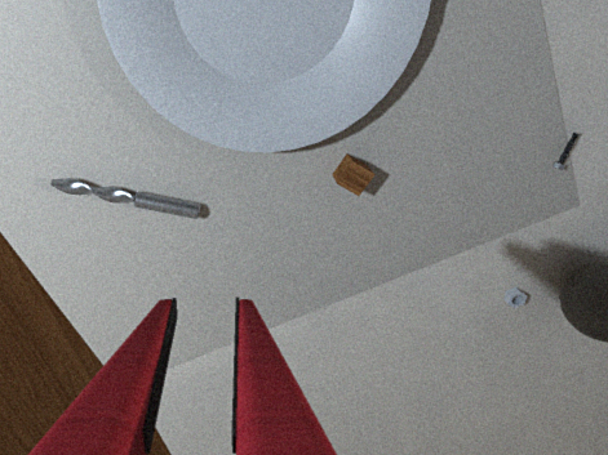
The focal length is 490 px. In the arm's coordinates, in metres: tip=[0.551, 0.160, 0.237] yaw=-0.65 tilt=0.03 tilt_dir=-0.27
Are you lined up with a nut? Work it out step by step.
Nut: pixel (515, 300)
Where the gripper would land: (220, 126)
Error right in the image ≈ 0.221 m
Error up in the image ≈ -0.140 m
Image right, in the arm's axes = (cos(yaw), sin(yaw)) = (cos(-0.65), sin(-0.65)) = (0.796, -0.605)
Image up, in the arm's axes = (-sin(yaw), cos(yaw)) = (0.605, 0.796)
Move = error right · image right + error up · image up = 0.221 · (0.796, -0.605) + (-0.140) · (0.605, 0.796) = (0.091, -0.245) m
New position = tip + move = (0.551, 0.160) + (0.091, -0.245) = (0.642, -0.085) m
Distance to move = √(0.091² + (-0.245)²) = 0.261 m
Lined up (within 0.02 m)? 0.261 ≥ 0.02, so no
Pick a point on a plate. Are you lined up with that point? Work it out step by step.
Plate: pixel (263, 12)
Where the gripper would land: (220, 126)
Error right in the image ≈ 0.026 m
Error up in the image ≈ 0.063 m
Image right, in the arm's axes = (cos(yaw), sin(yaw)) = (cos(-0.65), sin(-0.65)) = (0.796, -0.605)
Image up, in the arm's axes = (-sin(yaw), cos(yaw)) = (0.605, 0.796)
Move = error right · image right + error up · image up = 0.026 · (0.796, -0.605) + 0.063 · (0.605, 0.796) = (0.059, 0.034) m
New position = tip + move = (0.551, 0.160) + (0.059, 0.034) = (0.610, 0.194) m
Distance to move = √(0.059² + 0.034²) = 0.068 m
Lined up (within 0.02 m)? 0.068 ≥ 0.02, so no
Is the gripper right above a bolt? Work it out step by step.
Bolt: pixel (566, 151)
Where the gripper would land: (220, 126)
Error right in the image ≈ 0.226 m
Error up in the image ≈ -0.021 m
Image right, in the arm's axes = (cos(yaw), sin(yaw)) = (cos(-0.65), sin(-0.65)) = (0.796, -0.605)
Image up, in the arm's axes = (-sin(yaw), cos(yaw)) = (0.605, 0.796)
Move = error right · image right + error up · image up = 0.226 · (0.796, -0.605) + (-0.021) · (0.605, 0.796) = (0.167, -0.153) m
New position = tip + move = (0.551, 0.160) + (0.167, -0.153) = (0.718, 0.007) m
Distance to move = √(0.167² + (-0.153)²) = 0.226 m
Lined up (within 0.02 m)? 0.226 ≥ 0.02, so no
